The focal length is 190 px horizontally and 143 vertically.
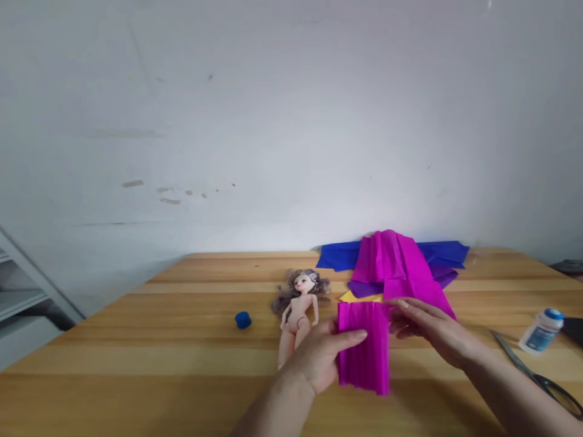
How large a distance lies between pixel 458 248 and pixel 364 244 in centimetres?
29.7

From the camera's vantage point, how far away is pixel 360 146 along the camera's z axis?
1.933 ft

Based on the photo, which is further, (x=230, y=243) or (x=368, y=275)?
(x=230, y=243)

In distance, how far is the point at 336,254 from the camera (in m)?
0.66

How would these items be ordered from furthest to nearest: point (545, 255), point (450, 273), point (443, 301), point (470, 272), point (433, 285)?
point (545, 255) → point (470, 272) → point (450, 273) → point (433, 285) → point (443, 301)

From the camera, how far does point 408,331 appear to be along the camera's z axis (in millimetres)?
283

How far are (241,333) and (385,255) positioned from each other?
16.84 inches

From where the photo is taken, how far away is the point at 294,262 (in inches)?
26.09

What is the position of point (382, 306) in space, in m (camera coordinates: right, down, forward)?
(0.138, 0.179, 0.271)

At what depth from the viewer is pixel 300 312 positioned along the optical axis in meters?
0.40

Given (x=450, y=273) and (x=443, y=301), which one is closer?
(x=443, y=301)

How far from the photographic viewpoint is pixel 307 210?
0.66 m

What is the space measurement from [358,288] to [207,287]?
1.370 feet

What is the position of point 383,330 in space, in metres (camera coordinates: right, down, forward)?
(0.131, 0.212, 0.253)

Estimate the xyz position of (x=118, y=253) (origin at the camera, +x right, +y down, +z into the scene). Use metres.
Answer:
(-0.690, 0.191, 0.950)

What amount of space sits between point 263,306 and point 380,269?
324mm

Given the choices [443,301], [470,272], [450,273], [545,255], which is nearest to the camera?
[443,301]

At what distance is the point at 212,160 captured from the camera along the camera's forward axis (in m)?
0.66

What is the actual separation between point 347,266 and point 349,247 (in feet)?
0.35

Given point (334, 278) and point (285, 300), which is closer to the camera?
point (285, 300)

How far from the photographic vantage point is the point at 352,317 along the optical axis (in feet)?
0.91

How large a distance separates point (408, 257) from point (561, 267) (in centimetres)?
48.3

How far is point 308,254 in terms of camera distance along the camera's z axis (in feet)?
2.32
